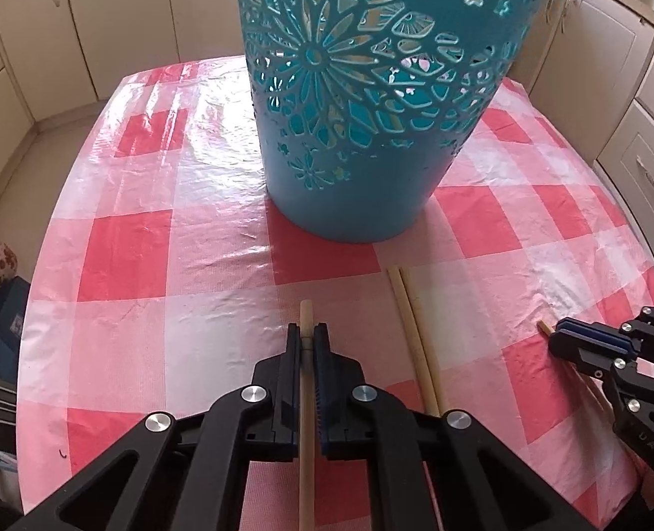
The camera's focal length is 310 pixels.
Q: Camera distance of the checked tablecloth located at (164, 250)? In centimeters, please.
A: 14.7 cm
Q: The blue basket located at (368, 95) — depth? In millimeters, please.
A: 84 mm
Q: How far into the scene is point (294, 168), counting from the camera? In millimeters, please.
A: 130 mm
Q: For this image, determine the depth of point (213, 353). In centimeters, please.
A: 12.5 cm
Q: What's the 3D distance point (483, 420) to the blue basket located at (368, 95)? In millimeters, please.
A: 147 mm
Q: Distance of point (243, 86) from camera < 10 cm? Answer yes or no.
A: no
